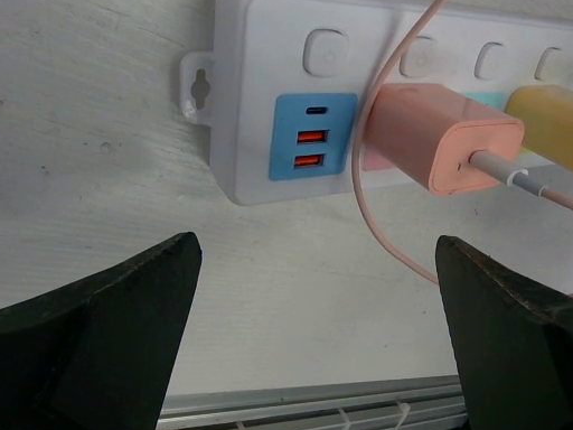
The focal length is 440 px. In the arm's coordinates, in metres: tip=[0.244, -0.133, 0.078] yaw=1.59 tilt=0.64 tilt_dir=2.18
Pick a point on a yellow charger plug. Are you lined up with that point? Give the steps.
Yellow charger plug: at (567, 123)
Going straight down, the gripper lands at: (276, 203)
Gap right in the picture: about 0.124 m
Gap up in the picture: about 0.020 m
Picture right, in the arm's axes = (cos(yaw), sin(yaw)) = (cos(1.59), sin(1.59)) = (-0.019, 1.000)
Picture up, in the arm's axes = (-sin(yaw), cos(yaw)) = (-1.000, -0.019)
Move = gap right * picture right + gap up * picture up = 0.124 * (-0.019, 1.000) + 0.020 * (-1.000, -0.019) = (-0.022, 0.124) m
Goal = tip + move = (0.244, -0.133) + (-0.022, 0.124) = (0.222, -0.009) m
Distance to move = sqrt((-0.022)^2 + 0.124^2) = 0.126 m
Lined up (within 0.02 m)? 0.126 >= 0.02, so no
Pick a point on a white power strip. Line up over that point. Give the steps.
White power strip: at (287, 39)
Going straight down, the gripper lands at: (276, 203)
Gap right in the picture: about 0.007 m
Gap up in the picture: about 0.062 m
Picture right, in the arm's axes = (cos(yaw), sin(yaw)) = (cos(1.59), sin(1.59)) = (-0.019, 1.000)
Picture up, in the arm's axes = (-sin(yaw), cos(yaw)) = (-1.000, -0.019)
Move = gap right * picture right + gap up * picture up = 0.007 * (-0.019, 1.000) + 0.062 * (-1.000, -0.019) = (-0.062, 0.006) m
Goal = tip + move = (0.244, -0.133) + (-0.062, 0.006) = (0.182, -0.127) m
Distance to move = sqrt((-0.062)^2 + 0.006^2) = 0.062 m
Lined up already (within 0.02 m)? 0.062 >= 0.02, so no
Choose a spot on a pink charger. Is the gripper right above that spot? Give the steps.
Pink charger: at (425, 127)
Going straight down, the gripper lands at: (276, 203)
Gap right in the picture: about 0.041 m
Gap up in the picture: about 0.035 m
Picture right, in the arm's axes = (cos(yaw), sin(yaw)) = (cos(1.59), sin(1.59)) = (-0.019, 1.000)
Picture up, in the arm's axes = (-sin(yaw), cos(yaw)) = (-1.000, -0.019)
Move = gap right * picture right + gap up * picture up = 0.041 * (-0.019, 1.000) + 0.035 * (-1.000, -0.019) = (-0.036, 0.040) m
Goal = tip + move = (0.244, -0.133) + (-0.036, 0.040) = (0.208, -0.093) m
Distance to move = sqrt((-0.036)^2 + 0.040^2) = 0.054 m
Lined up (within 0.02 m)? 0.054 >= 0.02, so no
